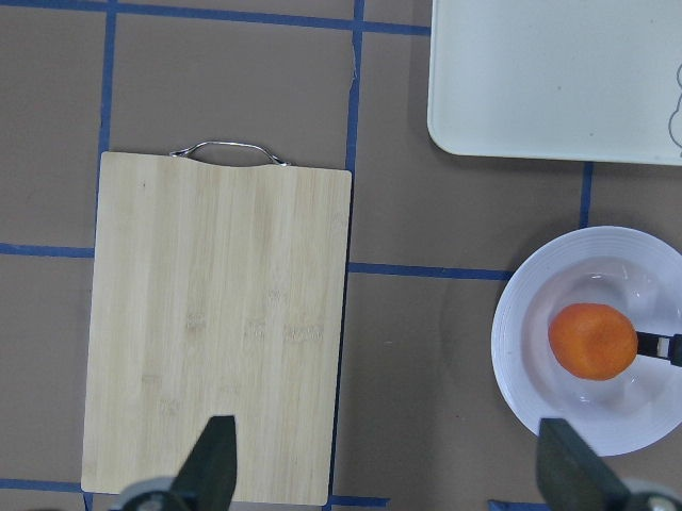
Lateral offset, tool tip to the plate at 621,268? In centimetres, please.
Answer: Right: 26.4 cm.
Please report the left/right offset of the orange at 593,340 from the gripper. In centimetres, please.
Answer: Right: 21.1 cm.
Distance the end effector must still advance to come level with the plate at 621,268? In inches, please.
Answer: 13.1 in.
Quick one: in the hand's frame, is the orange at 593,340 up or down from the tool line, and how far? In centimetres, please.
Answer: Down: 4.7 cm.
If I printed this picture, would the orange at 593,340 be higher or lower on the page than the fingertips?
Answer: Higher.
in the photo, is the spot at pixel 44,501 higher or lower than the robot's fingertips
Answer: Lower.
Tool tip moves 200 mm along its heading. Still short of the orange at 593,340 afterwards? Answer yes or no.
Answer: Yes.
